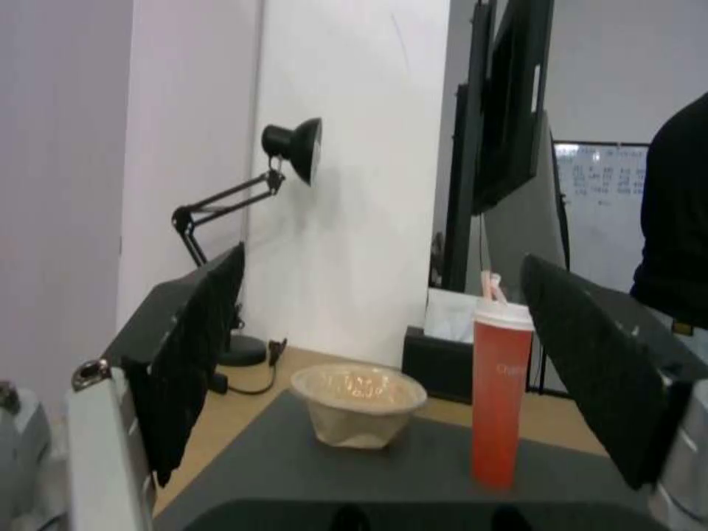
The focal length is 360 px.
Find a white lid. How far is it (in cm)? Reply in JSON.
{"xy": [490, 312], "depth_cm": 48.7}
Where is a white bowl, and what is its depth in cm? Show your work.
Pixel: (367, 419)
Edge pixels: (308, 405), (421, 405)
Size in the image = 421 - 308 = 113 px
Actual size ≈ 16.4 cm
Distance = focal length · actual size / size in the image = 360 · 16.4 / 113 = 52.2 cm
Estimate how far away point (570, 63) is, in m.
2.715
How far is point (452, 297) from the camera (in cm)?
85.4
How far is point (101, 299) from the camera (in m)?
1.055
